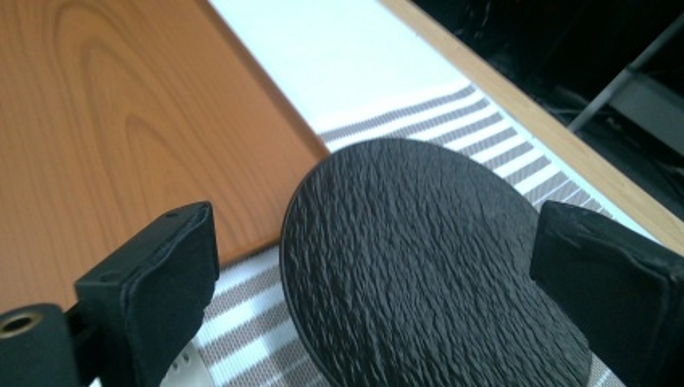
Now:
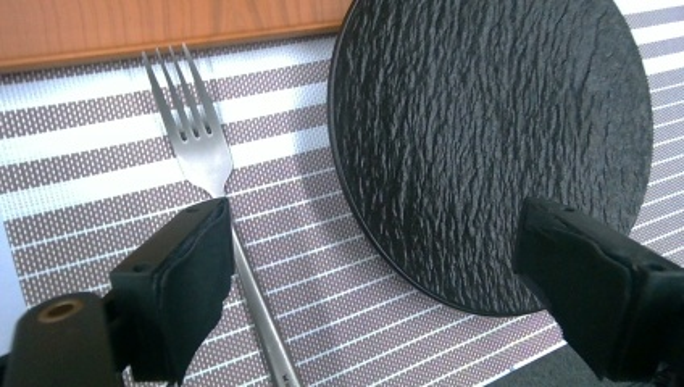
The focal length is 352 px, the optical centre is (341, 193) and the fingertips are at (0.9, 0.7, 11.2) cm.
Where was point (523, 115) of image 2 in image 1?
[450, 252]
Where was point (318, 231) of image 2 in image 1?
out of view
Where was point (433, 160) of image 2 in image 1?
[393, 315]
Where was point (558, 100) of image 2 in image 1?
[471, 232]
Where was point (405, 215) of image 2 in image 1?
[387, 375]
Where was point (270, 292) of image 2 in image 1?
out of view
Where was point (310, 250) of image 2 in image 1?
out of view
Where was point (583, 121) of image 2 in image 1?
[498, 241]
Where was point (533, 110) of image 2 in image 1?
[456, 246]
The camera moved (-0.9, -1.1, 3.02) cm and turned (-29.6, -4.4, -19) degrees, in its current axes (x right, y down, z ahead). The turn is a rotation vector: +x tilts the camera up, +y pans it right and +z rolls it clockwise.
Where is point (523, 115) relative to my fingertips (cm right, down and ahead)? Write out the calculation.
Same point in image 1: (450, 252)
Lens distortion: small
Corrected for the turn = (450, 252) rotated by (29.6, 4.4, 19) degrees = (488, 107)
Shift in x = 488 − 523 = -35 px
Pixels from centre = 488 − 341 = 147 px
Depth = (focal length × move right − pixels from centre × move ahead) / shift = (352 × (-0.9) − 147 × 3.02) / (-35) = (-316.8 − 443.94) / (-35) = -760.74 / (-35) = 21.7 cm
Right of the camera = (x − centre x) × depth / focal length = (523 − 341) × 21.7 / 352 = 11.2 cm
Down from the camera = (y − centre y) × depth / focal length = (115 − 193) × 21.7 / 352 = -4.8 cm
Offset = (right, down, depth) − fingertips = (11.2, -4.8, 21.7) − (0.9, 0.7, 11.2) = (10.3, -5.5, 10.5) cm
Between the fingers? no
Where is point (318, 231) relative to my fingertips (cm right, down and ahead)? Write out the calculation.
Same point in image 1: out of view, so can't triangulate
Depth by eye ≈ 18.2 cm
Right of the camera = (x − centre x) × depth / focal length = (318 − 341) × 18.2 / 352 = -1.2 cm
Down from the camera = (y − centre y) × depth / focal length = (231 − 193) × 18.2 / 352 = 2.0 cm
Offset = (right, down, depth) − fingertips = (-1.2, 2.0, 18.2) − (0.9, 0.7, 11.2) = (-2.1, 1.3, 7.0) cm
Between the fingers? no
